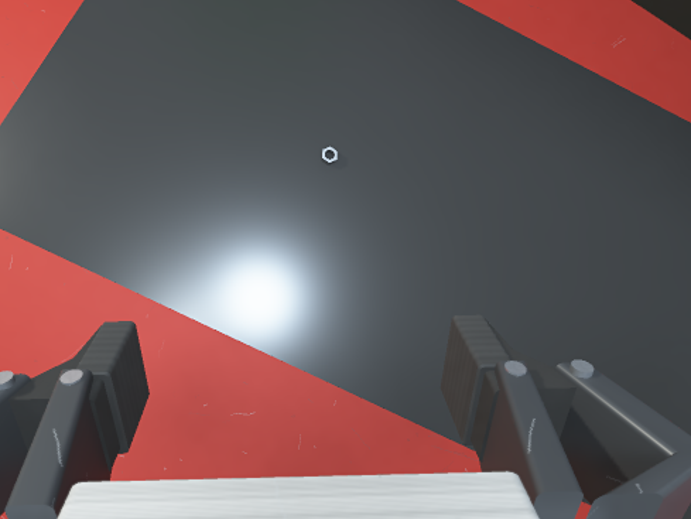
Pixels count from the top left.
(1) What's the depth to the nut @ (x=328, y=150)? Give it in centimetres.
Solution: 31.3
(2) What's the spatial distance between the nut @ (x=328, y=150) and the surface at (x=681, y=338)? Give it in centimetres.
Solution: 27.3
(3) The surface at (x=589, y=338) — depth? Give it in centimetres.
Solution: 33.4
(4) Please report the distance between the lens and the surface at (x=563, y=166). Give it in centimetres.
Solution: 35.5
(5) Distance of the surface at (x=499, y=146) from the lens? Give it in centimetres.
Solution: 34.6
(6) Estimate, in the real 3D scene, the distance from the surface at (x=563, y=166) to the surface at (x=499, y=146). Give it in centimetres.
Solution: 4.9
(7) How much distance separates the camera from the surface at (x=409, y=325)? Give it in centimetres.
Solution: 30.8
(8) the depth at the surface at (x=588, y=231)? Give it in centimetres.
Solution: 35.0
